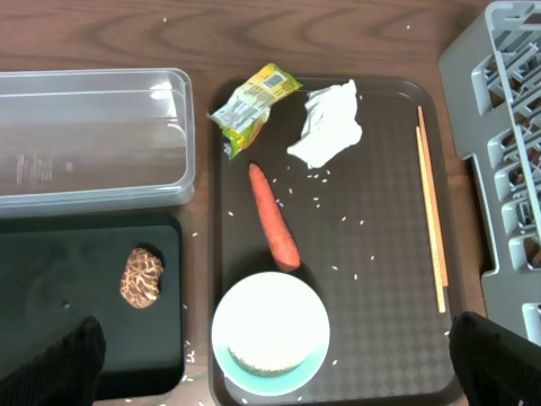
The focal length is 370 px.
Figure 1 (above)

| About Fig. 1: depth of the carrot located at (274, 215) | 426mm |
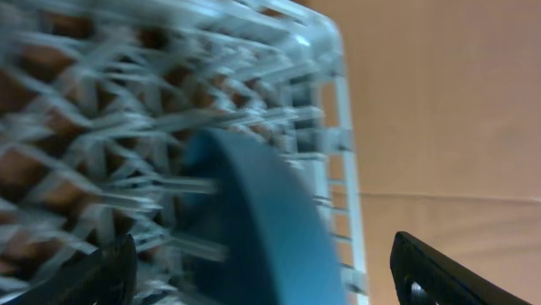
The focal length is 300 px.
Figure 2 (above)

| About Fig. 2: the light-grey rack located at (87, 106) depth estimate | 231mm |
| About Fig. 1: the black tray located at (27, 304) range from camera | 402mm |
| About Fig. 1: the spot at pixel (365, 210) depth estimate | 457mm |
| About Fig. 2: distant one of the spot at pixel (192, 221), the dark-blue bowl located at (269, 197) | The spot at pixel (192, 221) |
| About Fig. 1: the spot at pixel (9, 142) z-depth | 446mm |
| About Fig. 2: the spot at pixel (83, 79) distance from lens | 228mm |
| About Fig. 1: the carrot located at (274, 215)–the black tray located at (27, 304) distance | 289mm |
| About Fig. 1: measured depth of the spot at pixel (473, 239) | 459mm |
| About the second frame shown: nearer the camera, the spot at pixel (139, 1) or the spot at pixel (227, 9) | The spot at pixel (139, 1) |
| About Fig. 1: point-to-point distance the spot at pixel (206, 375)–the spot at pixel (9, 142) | 363mm |
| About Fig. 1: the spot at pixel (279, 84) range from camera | 455mm |
